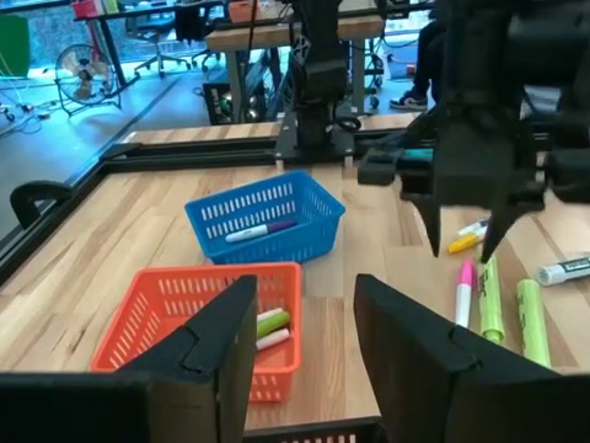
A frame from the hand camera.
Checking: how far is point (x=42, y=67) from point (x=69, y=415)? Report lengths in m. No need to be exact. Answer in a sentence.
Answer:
Taking depth into account, point (x=42, y=67) and point (x=69, y=415) are 5.5 m apart.
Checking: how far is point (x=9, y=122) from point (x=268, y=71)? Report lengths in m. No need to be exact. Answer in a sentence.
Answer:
Taking depth into account, point (x=9, y=122) and point (x=268, y=71) are 2.7 m apart.
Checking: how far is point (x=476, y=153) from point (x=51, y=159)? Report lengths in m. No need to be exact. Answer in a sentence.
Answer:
Taking depth into account, point (x=476, y=153) and point (x=51, y=159) are 3.4 m apart.
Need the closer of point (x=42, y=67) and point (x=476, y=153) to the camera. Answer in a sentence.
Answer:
Of point (x=476, y=153) and point (x=42, y=67), the one nearer the lens is point (x=476, y=153).
